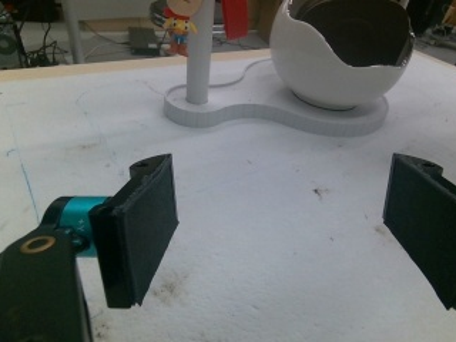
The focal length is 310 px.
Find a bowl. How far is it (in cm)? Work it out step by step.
Pixel: (341, 39)
Edge pixels: (271, 54), (411, 54)
Span in the image = 411 − 271 = 140 px
True span ≈ 12.9 cm
Depth = focal length × true span / span in the image = 310 × 12.9 / 140 = 28.6 cm
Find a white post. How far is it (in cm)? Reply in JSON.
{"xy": [201, 54], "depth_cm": 25.6}
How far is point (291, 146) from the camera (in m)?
0.28
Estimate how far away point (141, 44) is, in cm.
203.5
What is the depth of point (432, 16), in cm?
339.9
